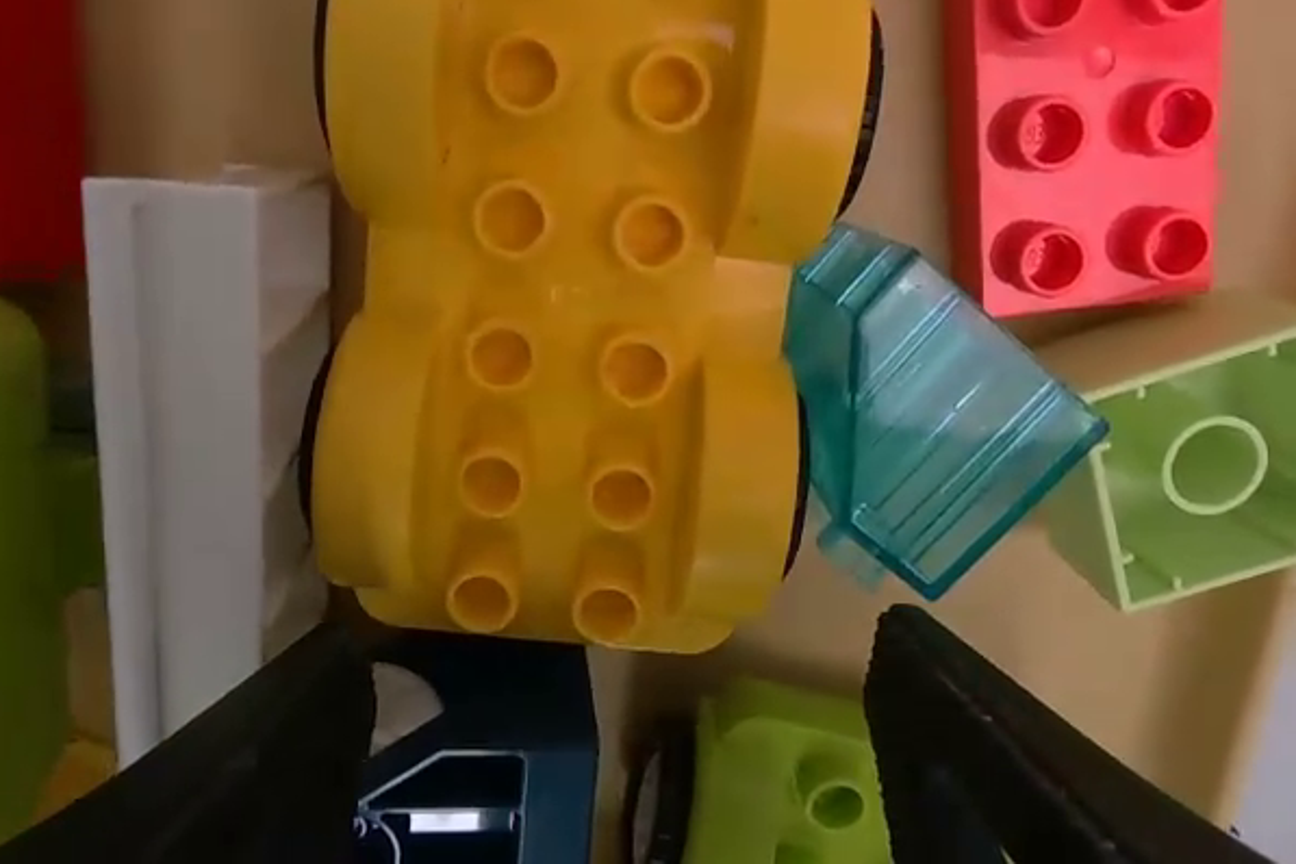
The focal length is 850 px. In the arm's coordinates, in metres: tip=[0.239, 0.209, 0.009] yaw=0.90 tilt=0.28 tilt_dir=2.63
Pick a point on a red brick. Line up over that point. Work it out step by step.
Red brick: pixel (1090, 64)
Going straight down, the gripper lands at: (629, 599)
Offset right in the image ≈ 0.059 m
Offset up in the image ≈ 0.069 m
Image right, in the arm's axes = (cos(yaw), sin(yaw)) = (cos(0.90), sin(0.90)) = (0.622, 0.783)
Image up, in the arm's axes = (-sin(yaw), cos(yaw)) = (-0.783, 0.622)
Move = offset right · image right + offset up · image up = 0.059 · (0.622, 0.783) + 0.069 · (-0.783, 0.622) = (-0.017, 0.089) m
Goal = tip + move = (0.239, 0.209) + (-0.017, 0.089) = (0.222, 0.298) m
Length of the move = √((-0.017)² + 0.089²) = 0.091 m
Lined up before moving (within 0.02 m)? 0.091 ≥ 0.02, so no
